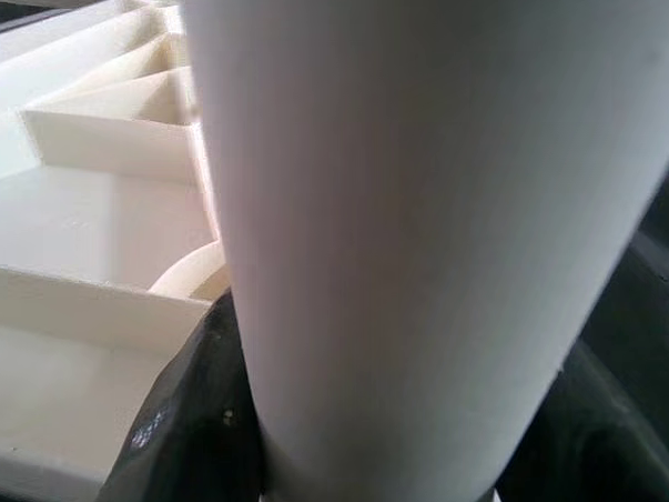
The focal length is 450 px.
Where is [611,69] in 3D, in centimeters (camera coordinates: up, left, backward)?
(1.6, -2.5, -4.1)

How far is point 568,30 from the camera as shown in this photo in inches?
1.52

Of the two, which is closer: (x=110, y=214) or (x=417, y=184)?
(x=417, y=184)

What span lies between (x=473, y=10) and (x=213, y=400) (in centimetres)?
5.3

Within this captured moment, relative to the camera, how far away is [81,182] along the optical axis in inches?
10.03

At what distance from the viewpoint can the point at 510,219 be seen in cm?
4.8

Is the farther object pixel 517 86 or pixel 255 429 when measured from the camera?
pixel 255 429

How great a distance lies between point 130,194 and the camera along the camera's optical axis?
0.250m

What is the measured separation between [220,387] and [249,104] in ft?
0.120

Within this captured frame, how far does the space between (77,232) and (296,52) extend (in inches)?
8.60

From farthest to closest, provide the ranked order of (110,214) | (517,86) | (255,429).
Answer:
(110,214) > (255,429) > (517,86)

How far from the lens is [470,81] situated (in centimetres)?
4.1

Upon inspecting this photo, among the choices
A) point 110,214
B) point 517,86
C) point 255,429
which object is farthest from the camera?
point 110,214

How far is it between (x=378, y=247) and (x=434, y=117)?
0.61 inches

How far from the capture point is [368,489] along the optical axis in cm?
5.8

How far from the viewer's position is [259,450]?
64 millimetres

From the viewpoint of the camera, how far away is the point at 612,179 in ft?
0.158

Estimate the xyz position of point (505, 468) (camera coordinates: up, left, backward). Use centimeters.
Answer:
(-3.0, -2.4, -6.3)

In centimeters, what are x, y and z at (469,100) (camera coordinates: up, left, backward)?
(1.4, -1.3, -4.2)

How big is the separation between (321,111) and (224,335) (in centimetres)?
3.7

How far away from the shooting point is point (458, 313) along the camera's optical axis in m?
0.055
